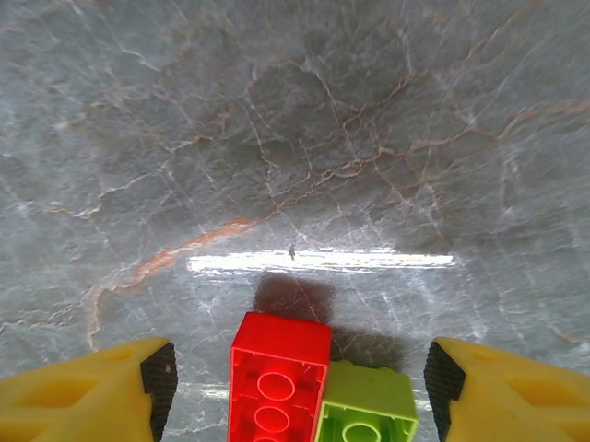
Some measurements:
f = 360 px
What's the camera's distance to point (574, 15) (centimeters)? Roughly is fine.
9 centimetres
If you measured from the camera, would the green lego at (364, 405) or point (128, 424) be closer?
point (128, 424)
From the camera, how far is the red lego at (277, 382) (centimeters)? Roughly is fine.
12 centimetres
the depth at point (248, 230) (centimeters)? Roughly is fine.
13 centimetres
